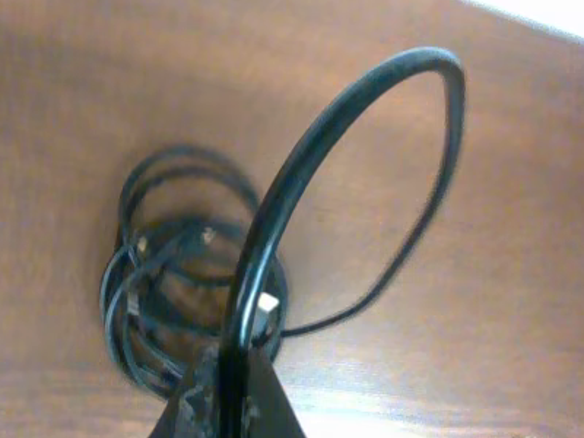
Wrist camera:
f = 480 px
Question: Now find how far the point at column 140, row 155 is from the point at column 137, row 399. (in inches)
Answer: It's about 6.7 in.

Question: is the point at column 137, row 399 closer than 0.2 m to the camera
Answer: no

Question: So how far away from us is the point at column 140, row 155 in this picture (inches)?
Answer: Estimated at 12.8 in.

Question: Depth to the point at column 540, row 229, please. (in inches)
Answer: The depth is 18.5 in.

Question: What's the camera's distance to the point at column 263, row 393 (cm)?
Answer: Roughly 7.3 cm from the viewpoint.

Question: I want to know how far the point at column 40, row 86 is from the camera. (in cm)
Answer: I'd estimate 29.7 cm.

